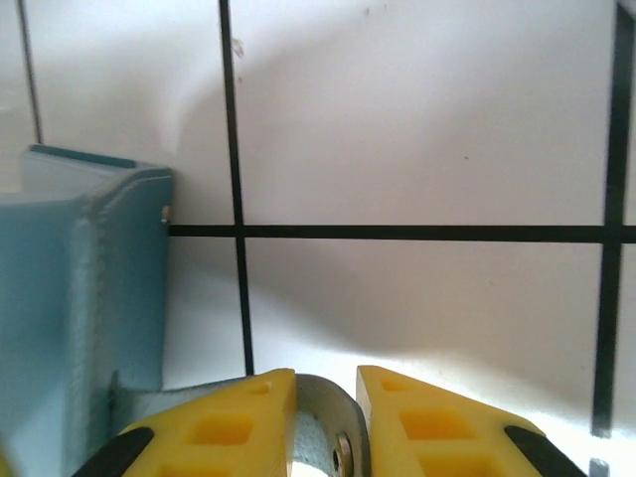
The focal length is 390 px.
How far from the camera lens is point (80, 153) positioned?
154 millimetres

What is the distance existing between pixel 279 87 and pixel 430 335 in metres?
0.082

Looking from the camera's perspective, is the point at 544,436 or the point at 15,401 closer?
the point at 544,436

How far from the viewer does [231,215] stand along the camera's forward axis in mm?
128

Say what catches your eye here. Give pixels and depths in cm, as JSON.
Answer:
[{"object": "card holder", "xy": [80, 299], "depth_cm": 10.5}]

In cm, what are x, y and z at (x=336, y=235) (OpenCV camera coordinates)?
(0.5, -0.2, 11.3)

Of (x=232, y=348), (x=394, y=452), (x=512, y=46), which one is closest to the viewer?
(x=394, y=452)

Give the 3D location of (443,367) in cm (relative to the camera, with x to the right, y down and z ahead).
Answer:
(3.4, 3.4, 10.5)

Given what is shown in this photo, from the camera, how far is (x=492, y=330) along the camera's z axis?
0.099m

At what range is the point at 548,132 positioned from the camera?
0.088 m

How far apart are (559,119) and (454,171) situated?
0.081ft

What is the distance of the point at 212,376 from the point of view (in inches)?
5.56

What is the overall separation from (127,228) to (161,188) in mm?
21

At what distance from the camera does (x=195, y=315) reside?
140mm

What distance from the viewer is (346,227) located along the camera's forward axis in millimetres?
112

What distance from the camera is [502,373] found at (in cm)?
9.9

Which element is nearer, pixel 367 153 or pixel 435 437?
pixel 435 437

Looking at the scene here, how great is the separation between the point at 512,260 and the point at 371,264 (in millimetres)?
36
